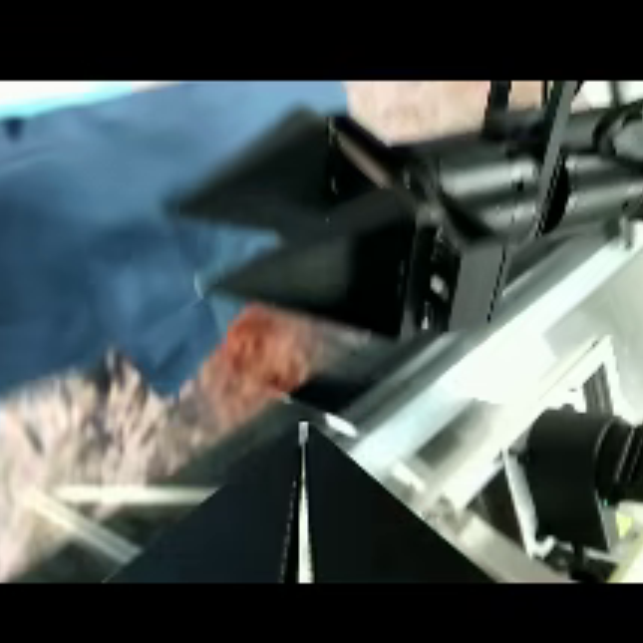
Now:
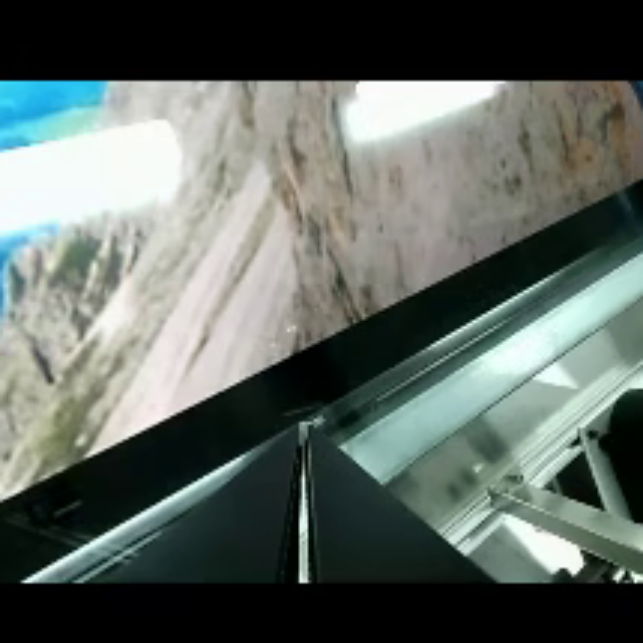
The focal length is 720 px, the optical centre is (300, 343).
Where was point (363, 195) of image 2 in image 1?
hidden
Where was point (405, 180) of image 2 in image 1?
hidden
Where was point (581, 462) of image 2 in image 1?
[501, 479]
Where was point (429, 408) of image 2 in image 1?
[377, 445]
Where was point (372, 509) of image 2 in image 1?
on the gripper
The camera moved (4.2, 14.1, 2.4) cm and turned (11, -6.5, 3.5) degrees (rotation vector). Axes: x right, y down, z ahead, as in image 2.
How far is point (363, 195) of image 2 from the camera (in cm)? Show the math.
Match in image 1: hidden, so can't triangulate
Estimated depth ≈ 53.3 cm
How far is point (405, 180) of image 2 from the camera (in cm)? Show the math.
Match in image 1: hidden, so can't triangulate
Estimated depth ≈ 55.8 cm
